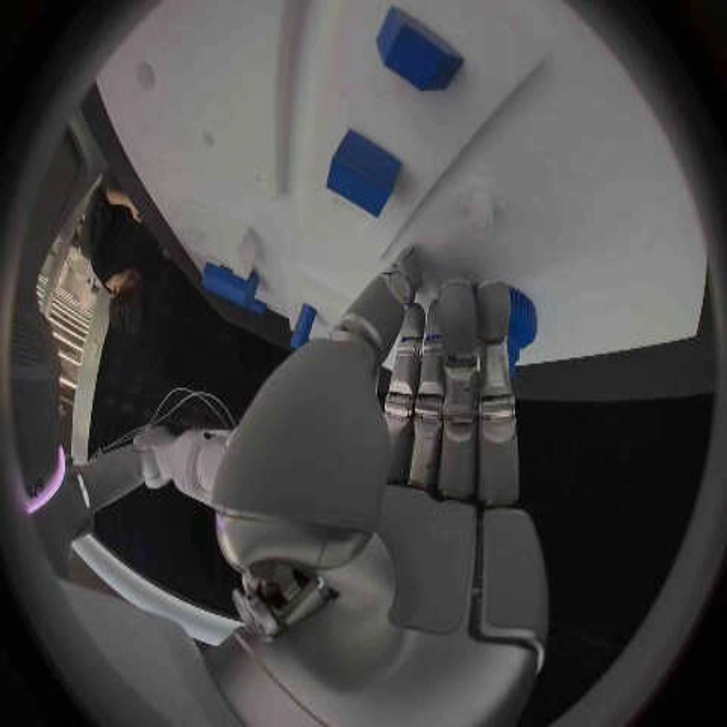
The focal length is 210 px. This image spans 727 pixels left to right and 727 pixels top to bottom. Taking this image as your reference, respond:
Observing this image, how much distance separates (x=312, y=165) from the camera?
7.7cm

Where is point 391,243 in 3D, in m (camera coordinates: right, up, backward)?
(0.014, 0.054, -0.107)

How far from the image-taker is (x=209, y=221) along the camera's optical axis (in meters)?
0.12

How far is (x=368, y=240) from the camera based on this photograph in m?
0.11

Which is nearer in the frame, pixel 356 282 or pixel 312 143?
pixel 312 143

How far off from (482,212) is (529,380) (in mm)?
204

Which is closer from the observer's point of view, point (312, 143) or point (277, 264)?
point (312, 143)

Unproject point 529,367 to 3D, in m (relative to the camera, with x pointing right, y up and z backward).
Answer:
(0.166, -0.004, -0.170)

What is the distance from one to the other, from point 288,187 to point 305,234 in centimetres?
3.3

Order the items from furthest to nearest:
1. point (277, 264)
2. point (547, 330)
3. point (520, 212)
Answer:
point (277, 264) → point (547, 330) → point (520, 212)

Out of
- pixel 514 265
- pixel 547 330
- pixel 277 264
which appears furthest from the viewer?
pixel 277 264

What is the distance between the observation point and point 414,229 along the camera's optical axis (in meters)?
0.10

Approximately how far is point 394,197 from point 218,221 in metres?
0.14

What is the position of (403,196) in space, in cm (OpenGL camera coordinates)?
(1.6, 5.5, -7.4)

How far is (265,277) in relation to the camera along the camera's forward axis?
0.20 m

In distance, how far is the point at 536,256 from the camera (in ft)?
0.24

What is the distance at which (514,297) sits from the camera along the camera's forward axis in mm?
96

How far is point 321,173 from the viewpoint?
0.258 ft

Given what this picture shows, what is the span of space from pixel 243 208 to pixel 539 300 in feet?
0.64

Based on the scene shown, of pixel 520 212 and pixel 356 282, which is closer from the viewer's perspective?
pixel 520 212

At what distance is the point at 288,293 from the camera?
213 millimetres

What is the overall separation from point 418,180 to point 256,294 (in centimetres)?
26.3

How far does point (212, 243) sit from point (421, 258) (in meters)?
0.18
